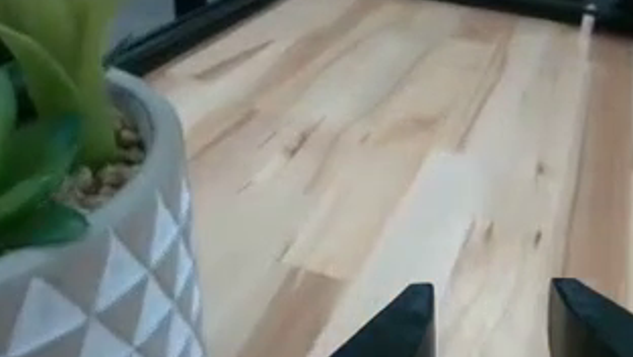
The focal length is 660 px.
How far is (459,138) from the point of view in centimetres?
45.0

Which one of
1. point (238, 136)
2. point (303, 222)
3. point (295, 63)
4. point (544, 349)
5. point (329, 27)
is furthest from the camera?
point (329, 27)

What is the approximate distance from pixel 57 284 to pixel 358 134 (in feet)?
1.070

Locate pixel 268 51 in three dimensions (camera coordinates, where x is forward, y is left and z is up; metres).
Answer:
(0.579, 0.038, 0.108)

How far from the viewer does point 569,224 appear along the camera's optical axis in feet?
1.191

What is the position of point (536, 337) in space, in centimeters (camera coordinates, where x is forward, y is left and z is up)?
(28.7, -10.1, -7.3)

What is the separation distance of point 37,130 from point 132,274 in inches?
1.59

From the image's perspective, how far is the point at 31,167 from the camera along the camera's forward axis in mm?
155

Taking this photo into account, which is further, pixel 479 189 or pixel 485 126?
pixel 485 126

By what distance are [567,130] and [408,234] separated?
0.607 ft

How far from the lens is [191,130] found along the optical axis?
1.496ft

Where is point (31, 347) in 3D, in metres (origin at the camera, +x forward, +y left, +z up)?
(0.144, 0.057, -0.035)

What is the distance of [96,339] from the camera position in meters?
0.156

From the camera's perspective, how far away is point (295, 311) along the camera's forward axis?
12.06 inches

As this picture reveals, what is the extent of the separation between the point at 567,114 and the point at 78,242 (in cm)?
42.7

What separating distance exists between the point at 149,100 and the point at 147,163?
0.125 feet

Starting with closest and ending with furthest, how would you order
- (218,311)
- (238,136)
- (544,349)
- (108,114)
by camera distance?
1. (108,114)
2. (544,349)
3. (218,311)
4. (238,136)

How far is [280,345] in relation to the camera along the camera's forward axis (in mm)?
288

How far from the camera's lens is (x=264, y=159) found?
0.425m

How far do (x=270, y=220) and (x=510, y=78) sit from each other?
281mm

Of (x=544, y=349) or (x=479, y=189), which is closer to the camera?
(x=544, y=349)

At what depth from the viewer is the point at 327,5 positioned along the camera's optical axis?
69.9cm

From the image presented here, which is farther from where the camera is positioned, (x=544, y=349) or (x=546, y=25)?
(x=546, y=25)
